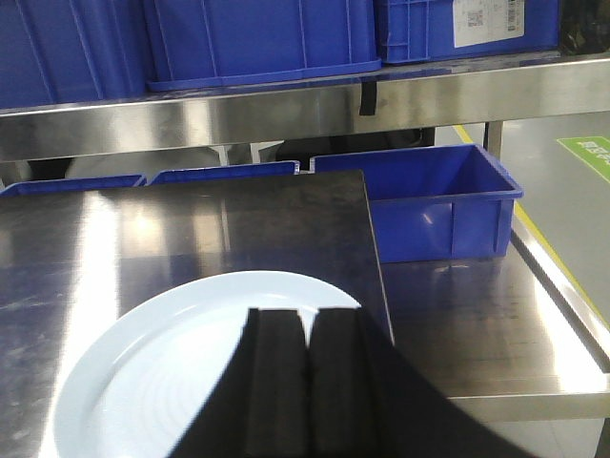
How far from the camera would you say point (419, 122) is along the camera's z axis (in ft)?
1.81

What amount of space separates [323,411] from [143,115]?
0.54m

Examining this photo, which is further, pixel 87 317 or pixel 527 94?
pixel 527 94

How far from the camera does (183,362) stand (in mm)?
302

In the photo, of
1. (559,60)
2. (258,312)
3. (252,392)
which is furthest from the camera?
(559,60)

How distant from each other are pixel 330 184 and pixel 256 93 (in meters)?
0.14

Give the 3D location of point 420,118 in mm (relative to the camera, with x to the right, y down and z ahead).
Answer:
(134, -110, 550)

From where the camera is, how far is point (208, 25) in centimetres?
70.9

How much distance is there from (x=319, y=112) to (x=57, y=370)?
37.2 cm

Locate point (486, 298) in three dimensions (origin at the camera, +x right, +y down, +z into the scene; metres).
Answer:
(0.370, 0.172, 0.973)

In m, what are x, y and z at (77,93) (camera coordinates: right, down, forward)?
(-0.316, -0.168, 0.663)

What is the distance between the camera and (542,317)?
901 mm

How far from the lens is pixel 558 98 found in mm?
526

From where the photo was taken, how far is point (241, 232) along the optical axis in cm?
46.8

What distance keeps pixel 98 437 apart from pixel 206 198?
31.9 cm

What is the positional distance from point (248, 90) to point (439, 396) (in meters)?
0.53

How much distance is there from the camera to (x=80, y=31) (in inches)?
24.56

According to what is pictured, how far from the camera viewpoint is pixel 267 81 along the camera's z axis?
2.410ft

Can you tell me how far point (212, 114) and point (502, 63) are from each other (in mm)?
355

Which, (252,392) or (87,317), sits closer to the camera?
(252,392)

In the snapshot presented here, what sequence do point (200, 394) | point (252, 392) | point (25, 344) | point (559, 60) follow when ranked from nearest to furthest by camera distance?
1. point (252, 392)
2. point (200, 394)
3. point (25, 344)
4. point (559, 60)

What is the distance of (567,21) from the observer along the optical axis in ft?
2.14

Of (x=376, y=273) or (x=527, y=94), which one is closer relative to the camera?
(x=376, y=273)
